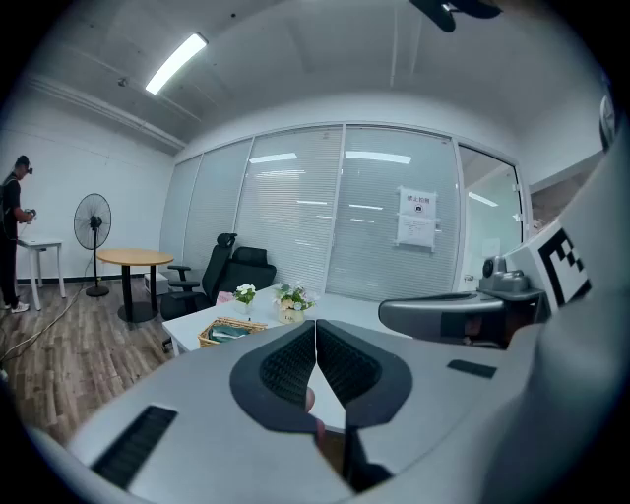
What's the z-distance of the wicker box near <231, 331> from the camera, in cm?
41 cm

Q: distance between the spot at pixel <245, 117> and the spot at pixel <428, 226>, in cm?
272 cm

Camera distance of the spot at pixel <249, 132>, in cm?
161 cm

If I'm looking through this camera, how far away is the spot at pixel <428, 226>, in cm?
104 cm

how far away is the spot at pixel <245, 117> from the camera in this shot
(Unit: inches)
65 in

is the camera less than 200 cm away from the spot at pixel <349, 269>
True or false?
true

